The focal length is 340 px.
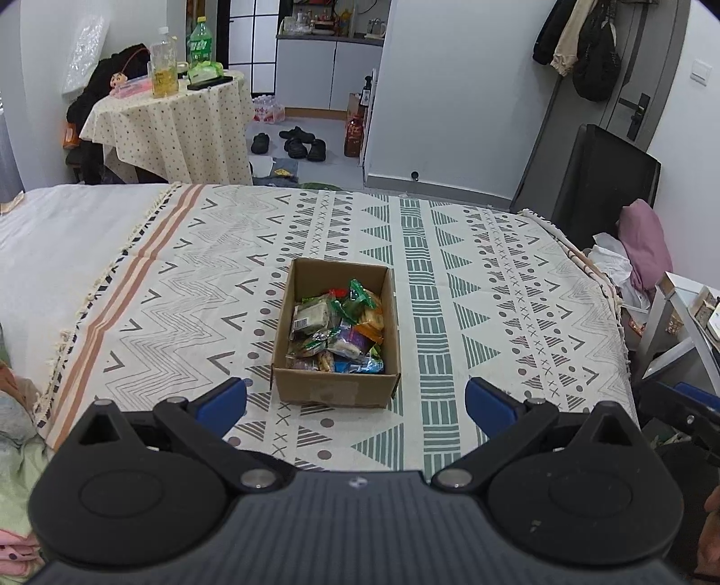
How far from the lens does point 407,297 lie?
0.60 metres

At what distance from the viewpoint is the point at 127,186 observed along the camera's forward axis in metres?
0.78

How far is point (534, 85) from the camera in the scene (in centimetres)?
127.6

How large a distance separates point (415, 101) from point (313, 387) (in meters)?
1.59

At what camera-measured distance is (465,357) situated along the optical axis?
0.52 m

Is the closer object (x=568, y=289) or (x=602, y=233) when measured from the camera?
(x=568, y=289)

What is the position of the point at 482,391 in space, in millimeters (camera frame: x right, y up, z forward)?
(48, -35, 118)

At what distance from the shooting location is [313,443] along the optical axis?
402 millimetres

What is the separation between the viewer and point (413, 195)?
177.5 centimetres

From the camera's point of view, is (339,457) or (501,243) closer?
(339,457)

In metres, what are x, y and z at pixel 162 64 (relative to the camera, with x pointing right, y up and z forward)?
(-0.537, 0.648, 0.633)

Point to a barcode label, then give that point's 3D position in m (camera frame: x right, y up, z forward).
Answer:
(300, 323), at (-0.082, -0.035, 0.479)

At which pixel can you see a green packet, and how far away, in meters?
(355, 297), 0.473 meters

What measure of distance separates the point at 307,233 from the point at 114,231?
0.48 meters

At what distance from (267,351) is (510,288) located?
0.50 meters

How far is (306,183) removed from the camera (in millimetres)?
1718

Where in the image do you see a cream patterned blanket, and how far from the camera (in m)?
(495,315), 0.597 m

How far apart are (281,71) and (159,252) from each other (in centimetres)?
240.2

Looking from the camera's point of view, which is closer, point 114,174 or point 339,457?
point 339,457

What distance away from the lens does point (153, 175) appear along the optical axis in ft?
3.22
